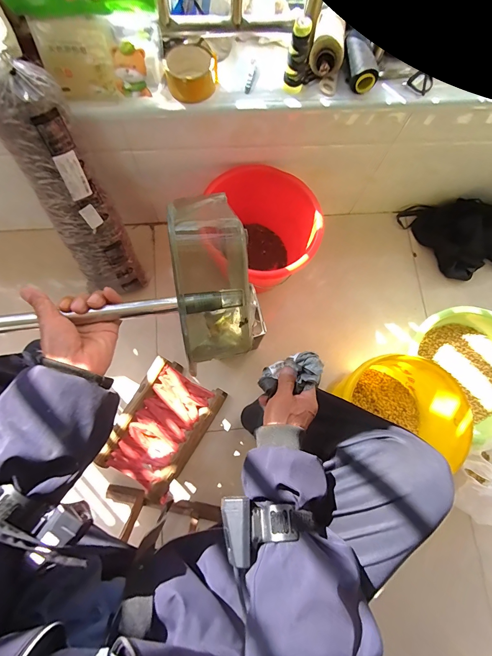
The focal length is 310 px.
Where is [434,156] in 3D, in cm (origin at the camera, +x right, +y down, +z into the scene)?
(47.6, -43.3, 79.2)

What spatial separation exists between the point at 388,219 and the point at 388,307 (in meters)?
0.285

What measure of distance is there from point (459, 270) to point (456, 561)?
2.568 feet

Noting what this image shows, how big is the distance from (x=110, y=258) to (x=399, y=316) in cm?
80.7

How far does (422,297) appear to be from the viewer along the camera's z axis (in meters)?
0.926

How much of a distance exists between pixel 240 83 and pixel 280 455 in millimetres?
671

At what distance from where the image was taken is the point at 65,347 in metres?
0.344

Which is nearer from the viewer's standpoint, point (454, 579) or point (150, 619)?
point (150, 619)

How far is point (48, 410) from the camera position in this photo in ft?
1.022

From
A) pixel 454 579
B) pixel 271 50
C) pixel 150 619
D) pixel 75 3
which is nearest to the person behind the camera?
pixel 150 619

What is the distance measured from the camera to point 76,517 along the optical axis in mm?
296

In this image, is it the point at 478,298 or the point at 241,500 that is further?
the point at 478,298

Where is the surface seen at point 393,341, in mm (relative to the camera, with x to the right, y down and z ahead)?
(422, 39, 900)

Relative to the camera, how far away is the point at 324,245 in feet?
3.239

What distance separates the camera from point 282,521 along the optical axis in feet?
1.160

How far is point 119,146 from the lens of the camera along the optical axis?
659 mm

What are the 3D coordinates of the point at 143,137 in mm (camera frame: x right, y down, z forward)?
(-215, -398, 658)

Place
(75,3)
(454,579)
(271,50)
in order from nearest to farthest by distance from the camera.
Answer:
(75,3) < (271,50) < (454,579)

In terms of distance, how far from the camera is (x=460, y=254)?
893mm

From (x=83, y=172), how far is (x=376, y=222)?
818mm

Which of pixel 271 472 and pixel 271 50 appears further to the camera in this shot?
pixel 271 50

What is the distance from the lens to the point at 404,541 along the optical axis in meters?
0.355

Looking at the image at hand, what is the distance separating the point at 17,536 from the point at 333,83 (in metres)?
0.833
